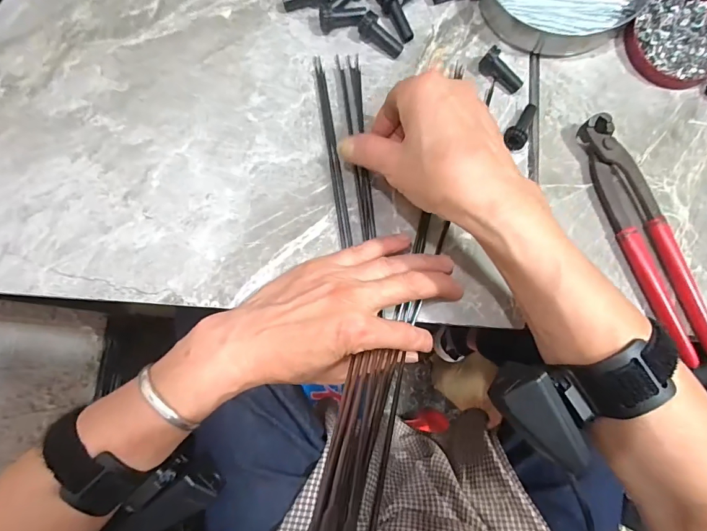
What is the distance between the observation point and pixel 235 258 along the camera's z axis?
0.308m

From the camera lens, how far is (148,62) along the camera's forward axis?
0.341m

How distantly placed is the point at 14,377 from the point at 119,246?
56.3cm

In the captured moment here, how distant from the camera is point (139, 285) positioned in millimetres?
304

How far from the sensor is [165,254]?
1.014 feet

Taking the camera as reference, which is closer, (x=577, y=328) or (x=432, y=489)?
(x=577, y=328)

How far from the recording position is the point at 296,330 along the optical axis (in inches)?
9.92

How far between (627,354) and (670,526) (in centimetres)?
10.4

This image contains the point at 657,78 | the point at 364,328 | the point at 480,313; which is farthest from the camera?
the point at 657,78

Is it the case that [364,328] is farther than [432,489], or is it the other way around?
[432,489]

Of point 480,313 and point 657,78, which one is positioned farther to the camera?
point 657,78

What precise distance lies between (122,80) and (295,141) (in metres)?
0.144

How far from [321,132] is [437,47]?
0.122m

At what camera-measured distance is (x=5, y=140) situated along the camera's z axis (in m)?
0.326

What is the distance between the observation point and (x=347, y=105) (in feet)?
1.082

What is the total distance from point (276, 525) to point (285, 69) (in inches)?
16.94

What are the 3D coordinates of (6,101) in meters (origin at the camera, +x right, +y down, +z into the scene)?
(-0.266, -0.124, 0.334)

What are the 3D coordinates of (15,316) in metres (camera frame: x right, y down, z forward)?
(-0.538, 0.086, 0.661)

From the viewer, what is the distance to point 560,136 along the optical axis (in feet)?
1.083

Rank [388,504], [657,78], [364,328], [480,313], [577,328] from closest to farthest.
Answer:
[577,328]
[364,328]
[480,313]
[657,78]
[388,504]

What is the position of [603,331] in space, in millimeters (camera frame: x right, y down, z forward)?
(138, 37, 212)

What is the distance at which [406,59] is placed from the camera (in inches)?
13.57

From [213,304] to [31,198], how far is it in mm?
158
